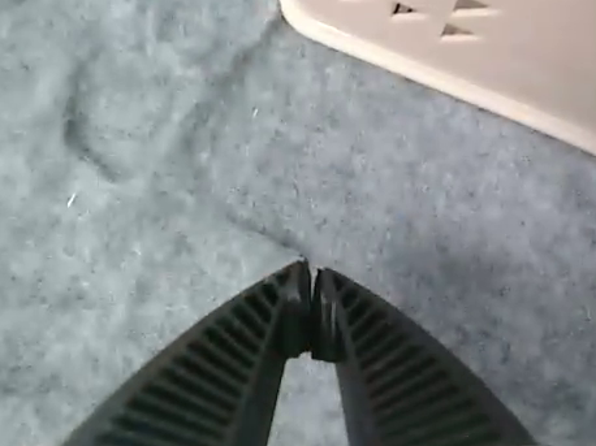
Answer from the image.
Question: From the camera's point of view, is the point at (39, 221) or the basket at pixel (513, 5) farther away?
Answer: the point at (39, 221)

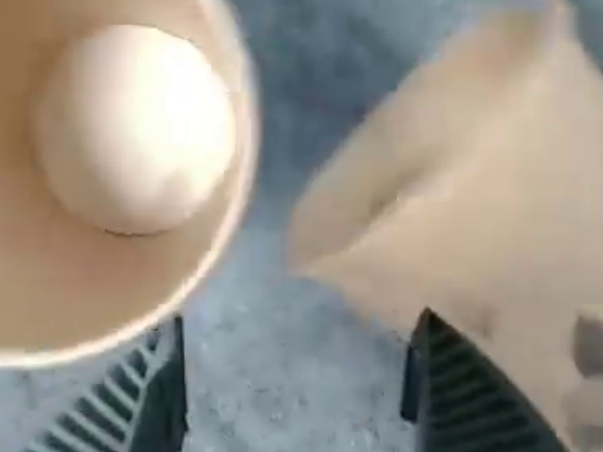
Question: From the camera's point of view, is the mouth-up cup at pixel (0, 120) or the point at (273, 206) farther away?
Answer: the point at (273, 206)

